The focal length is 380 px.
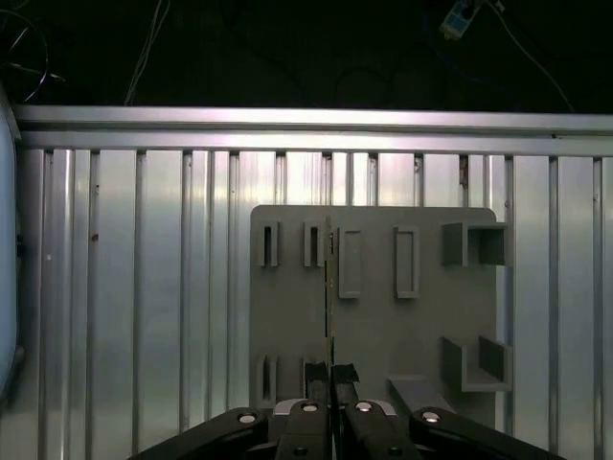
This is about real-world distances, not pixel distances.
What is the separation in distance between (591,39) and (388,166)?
1.316m

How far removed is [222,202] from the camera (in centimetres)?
32.5

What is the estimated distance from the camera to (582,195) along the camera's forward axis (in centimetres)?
33.0

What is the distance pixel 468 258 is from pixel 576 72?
1.236m

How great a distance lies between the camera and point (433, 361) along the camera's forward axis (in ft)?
1.035

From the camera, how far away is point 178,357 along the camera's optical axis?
32.0cm

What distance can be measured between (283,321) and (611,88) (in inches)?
55.73

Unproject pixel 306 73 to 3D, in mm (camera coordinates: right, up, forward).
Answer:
(-1, 494, 1156)

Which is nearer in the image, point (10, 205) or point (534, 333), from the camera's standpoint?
point (10, 205)

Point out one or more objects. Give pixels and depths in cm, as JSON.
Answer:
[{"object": "grey holder tray", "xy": [383, 325], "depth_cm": 31.6}]

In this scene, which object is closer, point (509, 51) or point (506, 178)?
point (506, 178)

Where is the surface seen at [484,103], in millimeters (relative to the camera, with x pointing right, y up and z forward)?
(551, 408, 1165)

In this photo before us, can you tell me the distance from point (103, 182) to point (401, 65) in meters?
1.070

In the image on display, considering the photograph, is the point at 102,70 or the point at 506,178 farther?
the point at 102,70

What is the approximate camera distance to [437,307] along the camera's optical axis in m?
0.317

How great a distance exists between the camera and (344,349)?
31.4 cm

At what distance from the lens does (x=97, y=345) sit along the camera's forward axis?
1.049ft

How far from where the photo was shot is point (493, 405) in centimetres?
31.7
